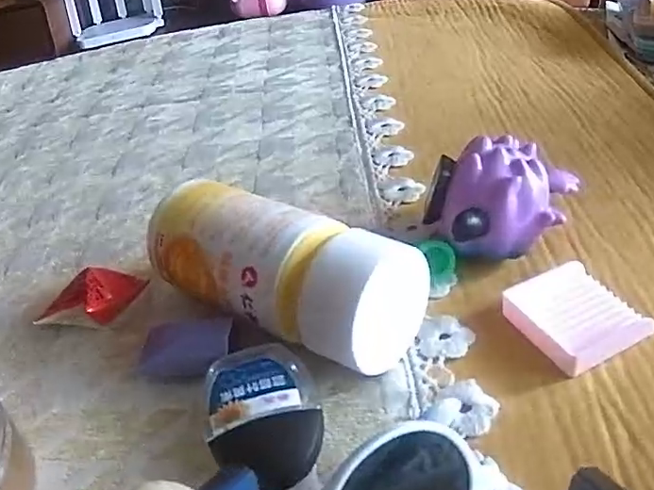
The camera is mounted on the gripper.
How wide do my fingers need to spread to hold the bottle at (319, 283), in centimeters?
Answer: About 4.2 centimeters
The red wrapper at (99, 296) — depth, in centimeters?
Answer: About 25.4 centimeters
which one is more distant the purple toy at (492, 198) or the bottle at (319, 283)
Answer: The purple toy
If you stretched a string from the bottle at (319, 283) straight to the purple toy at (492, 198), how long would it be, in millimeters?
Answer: About 78 millimeters
